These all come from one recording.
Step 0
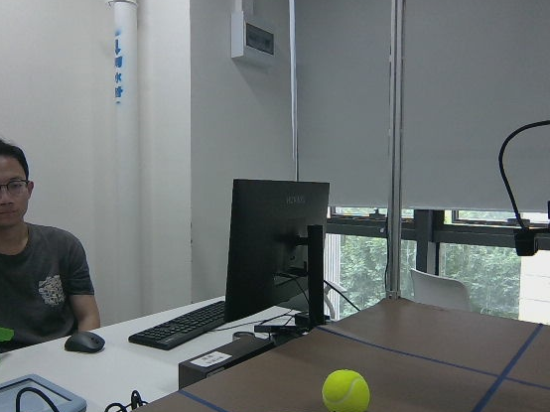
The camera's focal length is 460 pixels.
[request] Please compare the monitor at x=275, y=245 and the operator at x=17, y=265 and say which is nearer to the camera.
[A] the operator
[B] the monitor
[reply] B
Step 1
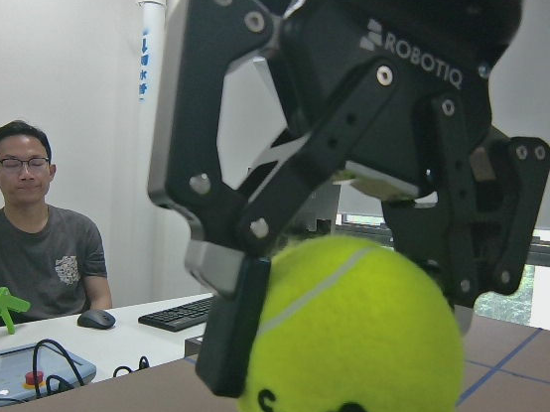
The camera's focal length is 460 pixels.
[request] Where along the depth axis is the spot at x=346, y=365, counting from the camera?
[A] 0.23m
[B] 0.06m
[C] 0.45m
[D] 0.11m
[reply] D
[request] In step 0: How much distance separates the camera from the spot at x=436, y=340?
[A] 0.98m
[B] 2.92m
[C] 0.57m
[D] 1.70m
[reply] A
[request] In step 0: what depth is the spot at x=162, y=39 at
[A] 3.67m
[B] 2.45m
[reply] B
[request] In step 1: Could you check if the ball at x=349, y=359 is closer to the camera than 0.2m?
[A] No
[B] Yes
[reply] B
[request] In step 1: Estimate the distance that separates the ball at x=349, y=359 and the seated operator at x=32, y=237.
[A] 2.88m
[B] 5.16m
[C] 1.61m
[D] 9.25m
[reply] C
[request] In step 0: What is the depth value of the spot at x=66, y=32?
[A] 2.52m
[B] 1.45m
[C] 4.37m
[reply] A
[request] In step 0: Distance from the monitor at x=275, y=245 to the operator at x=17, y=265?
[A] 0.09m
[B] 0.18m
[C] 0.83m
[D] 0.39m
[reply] C
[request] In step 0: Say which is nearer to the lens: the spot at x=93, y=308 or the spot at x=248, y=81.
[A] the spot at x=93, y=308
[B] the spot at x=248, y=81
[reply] A
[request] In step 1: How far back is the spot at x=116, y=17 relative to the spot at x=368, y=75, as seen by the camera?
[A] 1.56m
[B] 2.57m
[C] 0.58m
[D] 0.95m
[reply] B
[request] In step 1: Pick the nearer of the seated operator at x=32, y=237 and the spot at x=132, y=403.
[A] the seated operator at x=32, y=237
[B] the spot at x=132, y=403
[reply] B
